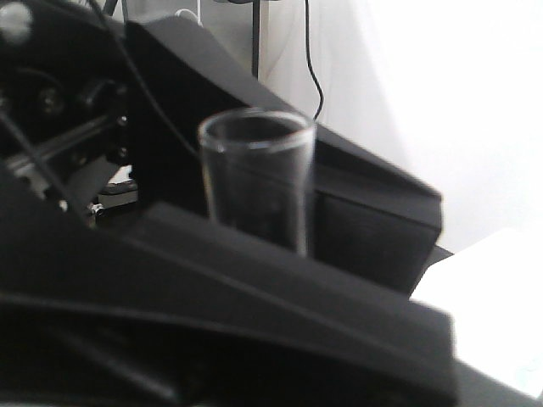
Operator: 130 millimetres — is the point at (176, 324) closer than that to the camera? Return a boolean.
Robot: true
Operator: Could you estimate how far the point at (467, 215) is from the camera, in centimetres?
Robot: I'd estimate 71.6 centimetres.
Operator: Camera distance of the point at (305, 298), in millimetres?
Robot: Close to 60 millimetres.
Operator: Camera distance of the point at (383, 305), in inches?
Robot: About 2.5 inches.
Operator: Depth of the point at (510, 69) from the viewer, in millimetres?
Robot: The camera is 621 millimetres from the point at (510, 69).
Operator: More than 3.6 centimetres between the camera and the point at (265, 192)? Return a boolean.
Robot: true
